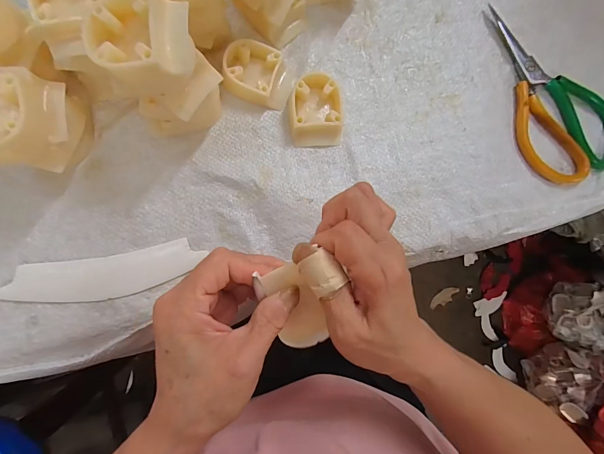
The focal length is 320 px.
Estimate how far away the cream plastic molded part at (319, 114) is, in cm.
28.9
